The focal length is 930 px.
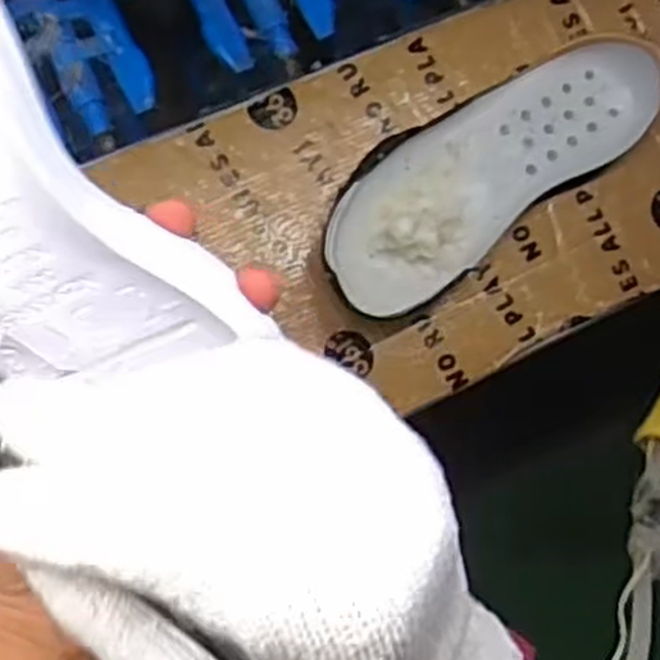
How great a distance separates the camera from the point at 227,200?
601 millimetres

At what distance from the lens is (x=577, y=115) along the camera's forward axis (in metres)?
0.61

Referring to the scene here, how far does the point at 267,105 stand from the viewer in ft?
1.98

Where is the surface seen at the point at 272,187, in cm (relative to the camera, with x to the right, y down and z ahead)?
(-3.8, -9.3, 60.4)

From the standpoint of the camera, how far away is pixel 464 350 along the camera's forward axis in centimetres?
61.9

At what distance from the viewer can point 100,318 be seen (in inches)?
10.76

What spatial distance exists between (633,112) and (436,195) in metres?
0.14

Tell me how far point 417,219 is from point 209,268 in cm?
31.2

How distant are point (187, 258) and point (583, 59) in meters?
0.42

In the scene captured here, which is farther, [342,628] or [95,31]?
[95,31]

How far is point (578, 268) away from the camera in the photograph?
2.071 ft

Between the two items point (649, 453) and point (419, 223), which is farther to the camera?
point (419, 223)

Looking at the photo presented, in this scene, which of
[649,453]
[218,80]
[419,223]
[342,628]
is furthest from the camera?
[218,80]

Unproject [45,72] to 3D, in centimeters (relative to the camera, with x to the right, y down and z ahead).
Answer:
(-18.9, -17.1, 61.2)

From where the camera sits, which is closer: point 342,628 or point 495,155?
point 342,628

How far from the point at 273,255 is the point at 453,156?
133mm

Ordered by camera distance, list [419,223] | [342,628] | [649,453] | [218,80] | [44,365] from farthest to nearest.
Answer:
1. [218,80]
2. [419,223]
3. [649,453]
4. [44,365]
5. [342,628]

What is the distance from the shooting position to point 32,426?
8.46 inches

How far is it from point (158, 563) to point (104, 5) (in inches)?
20.81

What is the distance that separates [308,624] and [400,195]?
441 millimetres

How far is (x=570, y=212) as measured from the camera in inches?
25.11

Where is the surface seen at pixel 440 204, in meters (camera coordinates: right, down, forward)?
(0.071, -0.080, 0.594)

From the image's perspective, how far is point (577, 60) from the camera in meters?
0.60
